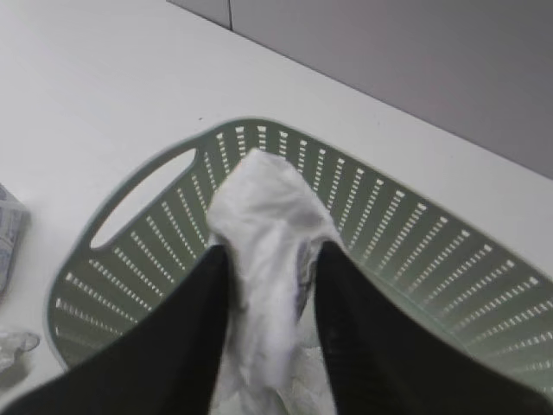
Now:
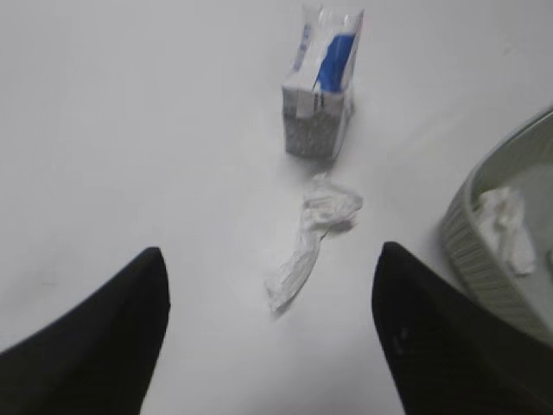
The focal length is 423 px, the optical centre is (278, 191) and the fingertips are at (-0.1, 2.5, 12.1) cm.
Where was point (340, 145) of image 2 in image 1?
[15, 264]
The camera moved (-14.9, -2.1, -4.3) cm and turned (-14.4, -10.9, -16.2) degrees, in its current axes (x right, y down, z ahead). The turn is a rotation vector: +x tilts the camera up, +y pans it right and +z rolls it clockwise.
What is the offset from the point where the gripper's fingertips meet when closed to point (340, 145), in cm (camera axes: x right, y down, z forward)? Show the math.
In image 1: (15, 264)
Lens distortion: small
With the camera's turn undone = (15, 264) rotated by (14.4, 10.9, 16.2) degrees = (119, 97)
Shift in x = 119 - 340 = -221 px
Pixels from centre = 119 - 278 = -159 px
Depth = (focal length * move right - pixels from centre * move ahead) / shift = (423 * (-14.9) - (-159) * (-4.3)) / (-221) = (-6302.7 - 683.7) / (-221) = -6986.4 / (-221) = 31.6 cm
Right of the camera = (x - centre x) * depth / focal length = (340 - 278) * 31.6 / 423 = 4.6 cm
Down from the camera = (y - centre y) * depth / focal length = (145 - 191) * 31.6 / 423 = -3.4 cm
Offset = (right, down, depth) - fingertips = (4.6, -3.4, 31.6) - (-0.1, 2.5, 12.1) = (4.7, -5.9, 19.5) cm
Is that point where the fingertips would close? no
